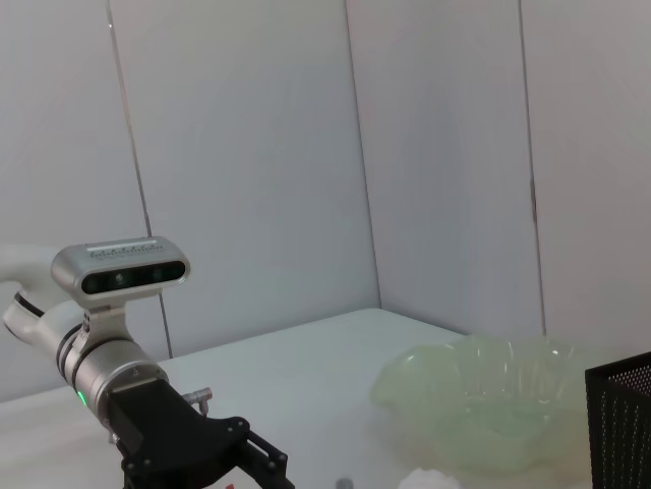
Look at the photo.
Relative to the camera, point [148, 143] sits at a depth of 848 millimetres.
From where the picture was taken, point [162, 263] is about 411 millimetres away.
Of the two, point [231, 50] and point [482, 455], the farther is point [231, 50].
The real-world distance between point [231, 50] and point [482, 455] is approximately 655 millimetres.
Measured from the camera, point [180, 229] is 877 millimetres away.
